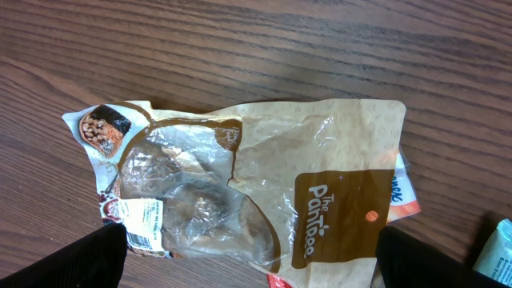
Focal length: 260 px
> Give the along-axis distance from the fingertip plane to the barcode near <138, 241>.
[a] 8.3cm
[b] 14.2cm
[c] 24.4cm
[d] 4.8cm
[a]
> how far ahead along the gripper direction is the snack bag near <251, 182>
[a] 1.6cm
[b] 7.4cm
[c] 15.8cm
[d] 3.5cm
[b]
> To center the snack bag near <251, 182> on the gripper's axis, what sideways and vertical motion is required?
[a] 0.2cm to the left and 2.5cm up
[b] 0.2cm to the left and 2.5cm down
[b]
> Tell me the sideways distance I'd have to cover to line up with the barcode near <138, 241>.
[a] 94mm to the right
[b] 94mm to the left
[b]
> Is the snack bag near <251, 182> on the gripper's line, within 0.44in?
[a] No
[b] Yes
[a]
